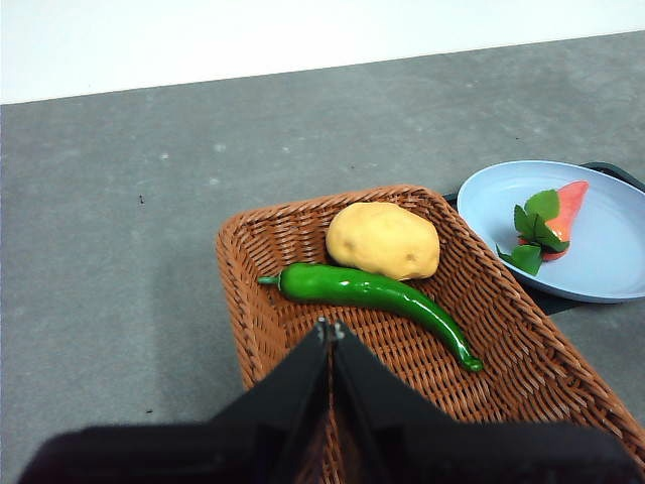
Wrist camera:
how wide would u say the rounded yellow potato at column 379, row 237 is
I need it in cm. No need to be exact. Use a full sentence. The rounded yellow potato at column 379, row 237 has a width of 6 cm.
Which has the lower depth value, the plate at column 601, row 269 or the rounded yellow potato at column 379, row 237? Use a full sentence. Measured from the camera, the closer of the plate at column 601, row 269 and the rounded yellow potato at column 379, row 237 is the rounded yellow potato.
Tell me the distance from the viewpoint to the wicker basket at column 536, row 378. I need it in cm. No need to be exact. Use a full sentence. The wicker basket at column 536, row 378 is at a depth of 29 cm.
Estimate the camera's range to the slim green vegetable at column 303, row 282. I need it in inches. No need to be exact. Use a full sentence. The z-distance from the camera to the slim green vegetable at column 303, row 282 is 14 in.
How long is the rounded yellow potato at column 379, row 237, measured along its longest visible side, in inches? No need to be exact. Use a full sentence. The physical length of the rounded yellow potato at column 379, row 237 comes to roughly 3 in.
